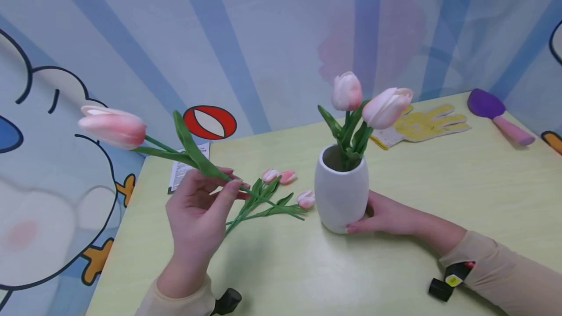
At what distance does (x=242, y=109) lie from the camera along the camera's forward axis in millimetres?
595

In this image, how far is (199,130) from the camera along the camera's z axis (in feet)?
2.110

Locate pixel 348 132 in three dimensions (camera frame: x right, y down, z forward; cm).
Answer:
(8.2, -3.5, 27.9)

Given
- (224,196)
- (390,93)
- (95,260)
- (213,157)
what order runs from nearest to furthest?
(390,93) → (224,196) → (95,260) → (213,157)

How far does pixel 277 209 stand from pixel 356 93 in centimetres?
34.7

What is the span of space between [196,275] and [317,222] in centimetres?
26.2

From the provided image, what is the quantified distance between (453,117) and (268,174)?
19.23 inches

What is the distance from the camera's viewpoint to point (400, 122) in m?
0.586

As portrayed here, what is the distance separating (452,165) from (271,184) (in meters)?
0.395

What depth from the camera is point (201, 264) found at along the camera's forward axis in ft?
0.937

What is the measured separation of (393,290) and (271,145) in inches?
17.13

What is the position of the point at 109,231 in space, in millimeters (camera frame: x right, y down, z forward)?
(-403, 189, 530)

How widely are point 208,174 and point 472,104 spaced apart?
0.677 meters

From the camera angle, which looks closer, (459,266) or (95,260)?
(459,266)

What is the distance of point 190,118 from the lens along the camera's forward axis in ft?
1.991

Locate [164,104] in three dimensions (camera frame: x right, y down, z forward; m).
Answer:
(-0.295, -0.151, 0.572)

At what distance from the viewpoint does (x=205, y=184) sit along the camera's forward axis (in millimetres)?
301

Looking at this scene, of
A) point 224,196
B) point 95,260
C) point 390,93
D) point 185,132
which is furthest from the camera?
point 95,260

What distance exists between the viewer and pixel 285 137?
62.9 cm

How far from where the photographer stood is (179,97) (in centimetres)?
55.4

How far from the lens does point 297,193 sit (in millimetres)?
524

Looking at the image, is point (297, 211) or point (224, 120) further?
point (224, 120)

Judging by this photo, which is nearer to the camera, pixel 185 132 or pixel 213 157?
pixel 185 132
